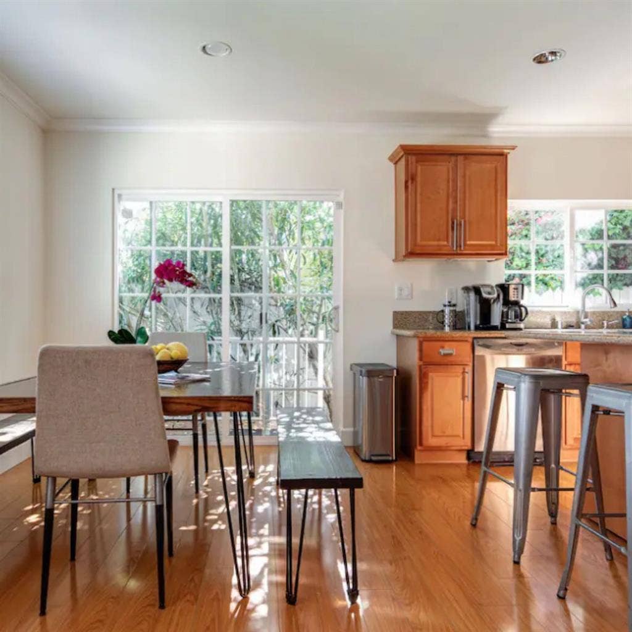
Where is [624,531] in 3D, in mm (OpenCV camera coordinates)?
(1293, 905, 2426)

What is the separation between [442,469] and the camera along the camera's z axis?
3797 mm

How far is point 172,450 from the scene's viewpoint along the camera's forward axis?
2336mm

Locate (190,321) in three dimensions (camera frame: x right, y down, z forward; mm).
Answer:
(-979, 46, 4508)

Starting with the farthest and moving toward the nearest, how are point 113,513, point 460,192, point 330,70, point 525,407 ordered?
point 460,192, point 330,70, point 113,513, point 525,407

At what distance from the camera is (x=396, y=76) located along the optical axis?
3.59 metres

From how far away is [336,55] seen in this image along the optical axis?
3.29 meters

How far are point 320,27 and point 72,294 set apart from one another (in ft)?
8.89

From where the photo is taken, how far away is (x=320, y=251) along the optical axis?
4551 millimetres

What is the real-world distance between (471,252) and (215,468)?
2321 millimetres

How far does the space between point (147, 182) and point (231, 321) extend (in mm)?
1245

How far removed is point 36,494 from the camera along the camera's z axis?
10.5ft

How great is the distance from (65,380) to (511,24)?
2.70 metres

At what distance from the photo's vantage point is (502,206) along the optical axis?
417 centimetres

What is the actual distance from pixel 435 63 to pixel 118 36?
178 centimetres

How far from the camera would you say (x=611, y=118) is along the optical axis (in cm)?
439

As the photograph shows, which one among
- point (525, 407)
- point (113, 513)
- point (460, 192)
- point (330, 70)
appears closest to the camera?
point (525, 407)

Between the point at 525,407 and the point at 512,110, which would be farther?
the point at 512,110

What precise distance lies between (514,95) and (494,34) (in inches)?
37.5

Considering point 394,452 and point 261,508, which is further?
point 394,452

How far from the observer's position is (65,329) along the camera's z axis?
4.40 m

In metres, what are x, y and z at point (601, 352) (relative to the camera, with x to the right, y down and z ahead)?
(1.29, 0.16, 2.61)
